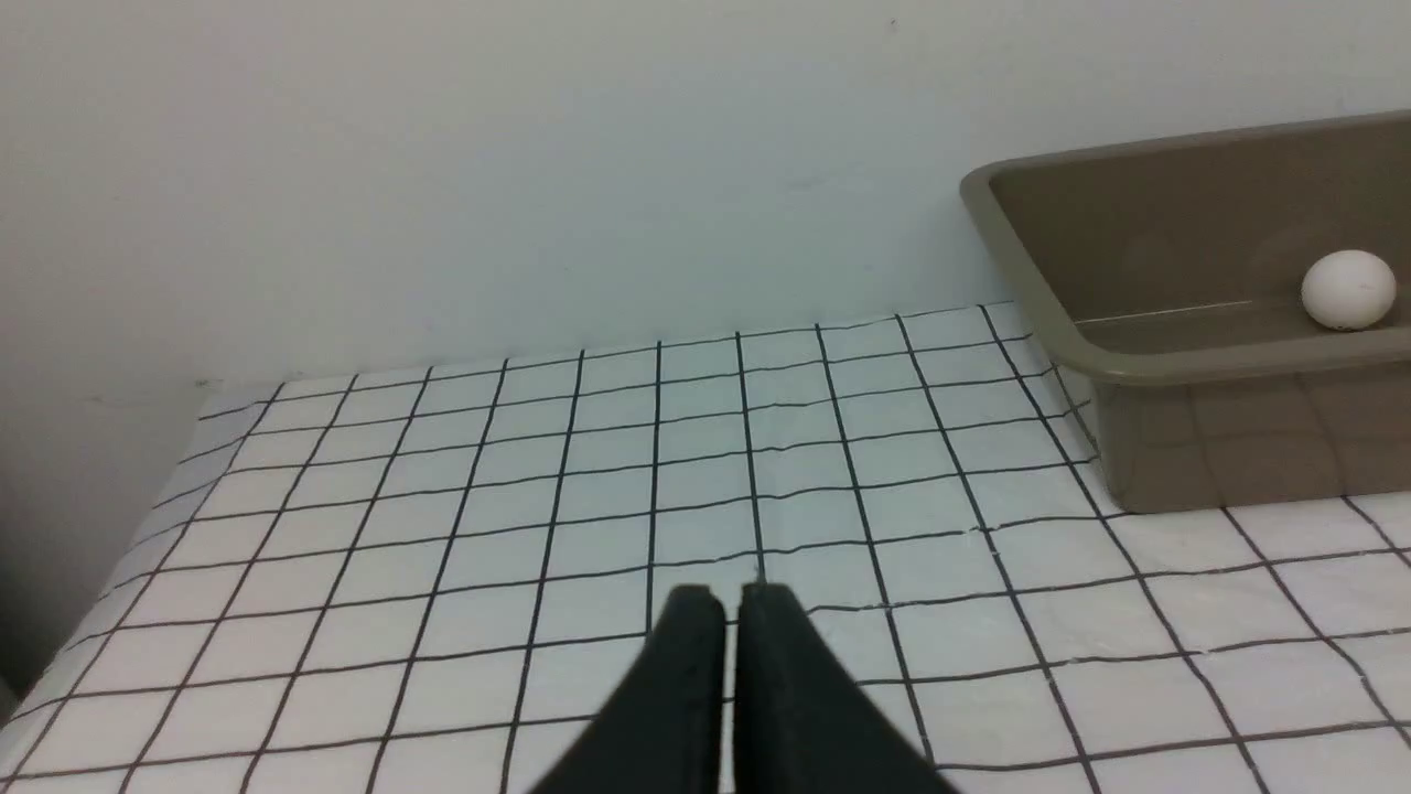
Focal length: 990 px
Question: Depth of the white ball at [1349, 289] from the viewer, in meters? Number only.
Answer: 0.493

